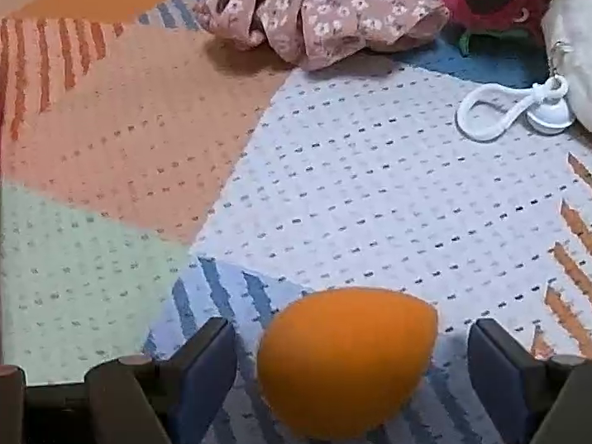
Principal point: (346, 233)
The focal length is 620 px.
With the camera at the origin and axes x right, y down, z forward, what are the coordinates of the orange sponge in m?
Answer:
0.000, 0.043, 0.146
